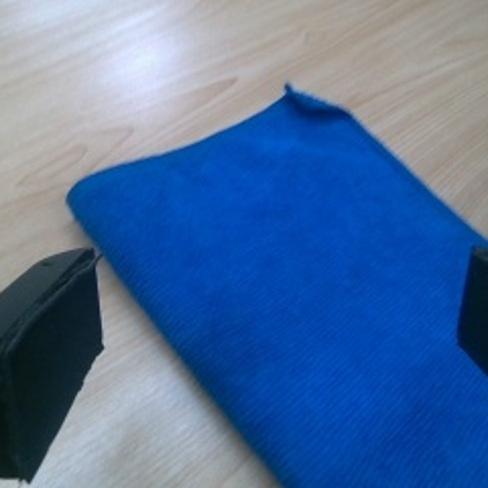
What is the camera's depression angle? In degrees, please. 56
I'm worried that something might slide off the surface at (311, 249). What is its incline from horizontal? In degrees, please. 1
